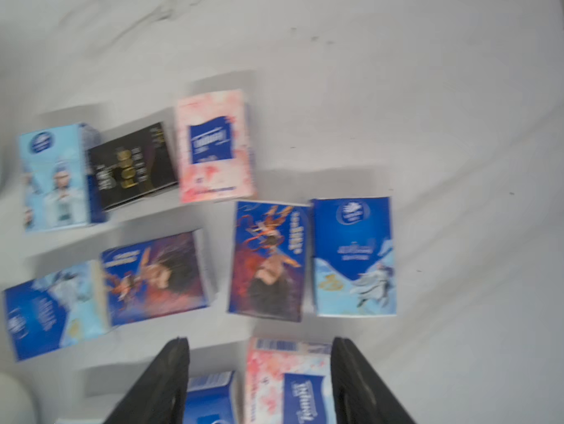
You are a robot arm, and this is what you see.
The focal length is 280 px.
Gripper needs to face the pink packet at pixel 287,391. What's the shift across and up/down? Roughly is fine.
Slide 2 centimetres right and 10 centimetres down.
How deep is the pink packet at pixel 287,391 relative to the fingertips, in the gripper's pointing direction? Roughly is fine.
5 centimetres from the fingertips.
